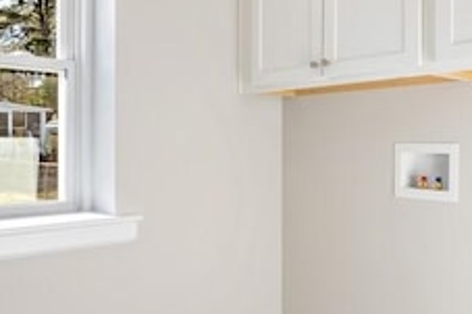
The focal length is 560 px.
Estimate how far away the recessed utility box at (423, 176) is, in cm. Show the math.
Edges: (394, 172), (458, 172)
Actual span: about 26.3 cm
Span in the image = 458 - 394 = 64 px
Depth = focal length * actual span / span in the image = 560 * 26.3 / 64 = 230.1 cm
